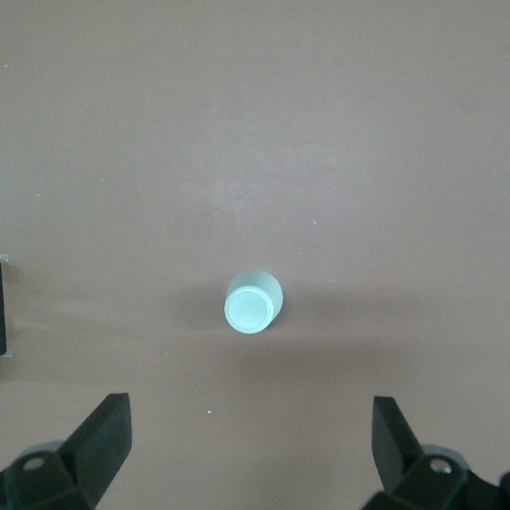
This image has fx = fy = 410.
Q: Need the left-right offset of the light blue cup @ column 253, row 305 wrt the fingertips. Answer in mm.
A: Left by 20mm.
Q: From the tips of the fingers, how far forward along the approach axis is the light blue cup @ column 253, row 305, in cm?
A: 30.5cm.
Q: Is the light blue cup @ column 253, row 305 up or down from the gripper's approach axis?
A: Down.
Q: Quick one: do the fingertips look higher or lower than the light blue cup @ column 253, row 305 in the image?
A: Lower.
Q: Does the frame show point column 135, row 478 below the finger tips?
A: Yes.
